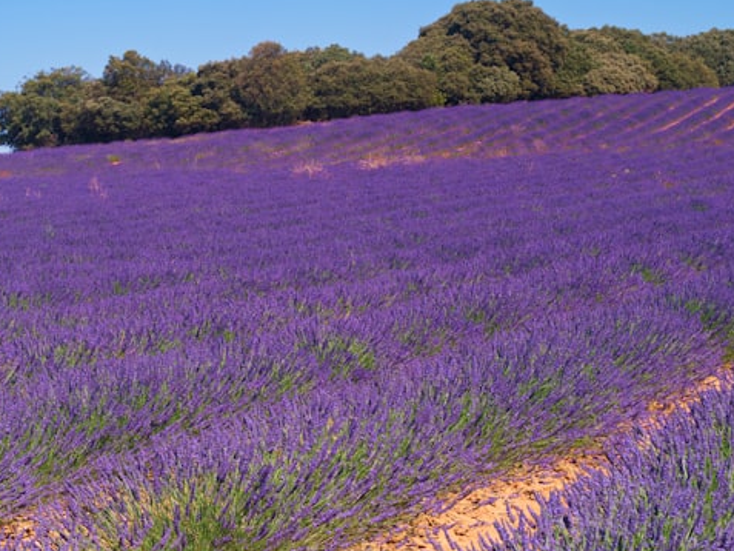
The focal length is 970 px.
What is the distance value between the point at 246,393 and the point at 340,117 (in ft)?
99.8

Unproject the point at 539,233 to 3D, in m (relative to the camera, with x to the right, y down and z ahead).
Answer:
(1.91, -0.46, 11.04)

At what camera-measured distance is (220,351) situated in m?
4.91

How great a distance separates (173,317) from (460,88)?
3114 cm

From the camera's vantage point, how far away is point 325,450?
131 inches

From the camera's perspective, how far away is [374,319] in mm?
6041

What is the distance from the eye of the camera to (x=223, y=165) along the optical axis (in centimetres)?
2459

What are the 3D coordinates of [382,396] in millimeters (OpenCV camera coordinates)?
(63, 507, 4040)

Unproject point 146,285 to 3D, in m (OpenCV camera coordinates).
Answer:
(-1.88, 0.09, 8.16)

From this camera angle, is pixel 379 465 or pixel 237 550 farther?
pixel 379 465

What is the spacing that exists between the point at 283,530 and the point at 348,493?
38cm

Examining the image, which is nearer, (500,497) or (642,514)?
(642,514)

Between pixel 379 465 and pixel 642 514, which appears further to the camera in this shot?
pixel 379 465

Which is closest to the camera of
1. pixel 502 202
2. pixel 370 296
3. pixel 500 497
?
pixel 500 497

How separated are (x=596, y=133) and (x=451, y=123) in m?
4.04

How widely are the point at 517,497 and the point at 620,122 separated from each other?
26042 mm

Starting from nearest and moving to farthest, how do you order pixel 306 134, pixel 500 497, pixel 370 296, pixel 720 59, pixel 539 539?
pixel 539 539 < pixel 500 497 < pixel 370 296 < pixel 306 134 < pixel 720 59

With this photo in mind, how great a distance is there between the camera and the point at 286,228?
1201 centimetres

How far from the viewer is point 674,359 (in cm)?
554

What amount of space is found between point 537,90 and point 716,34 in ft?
81.9

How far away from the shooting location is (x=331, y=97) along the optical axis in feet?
112

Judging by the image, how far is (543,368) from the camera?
4.69 m

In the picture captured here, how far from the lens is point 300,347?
212 inches
